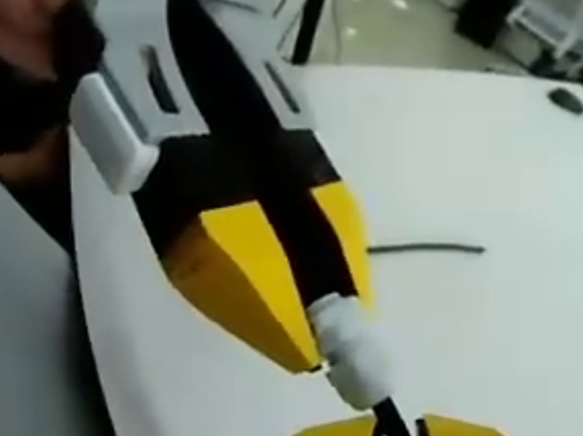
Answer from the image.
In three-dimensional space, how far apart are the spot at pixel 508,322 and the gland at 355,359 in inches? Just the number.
13.3
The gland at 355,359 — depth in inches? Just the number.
4.2
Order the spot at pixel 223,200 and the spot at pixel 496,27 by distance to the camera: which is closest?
spot at pixel 223,200
